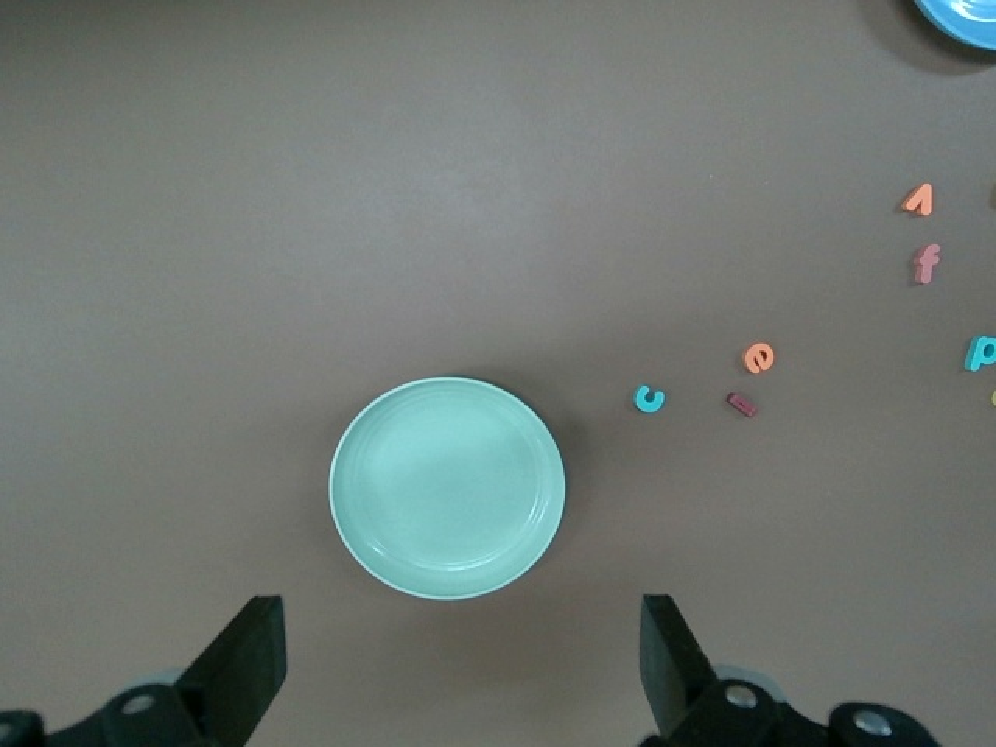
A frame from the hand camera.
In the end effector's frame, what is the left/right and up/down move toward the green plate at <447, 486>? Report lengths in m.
Move the gripper 0.039 metres to the left and 0.062 metres down.
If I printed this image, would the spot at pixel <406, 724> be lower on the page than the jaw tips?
Yes.
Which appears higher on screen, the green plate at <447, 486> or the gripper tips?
The green plate at <447, 486> is higher in the image.
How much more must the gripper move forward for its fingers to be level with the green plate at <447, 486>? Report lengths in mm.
Close to 358 millimetres.
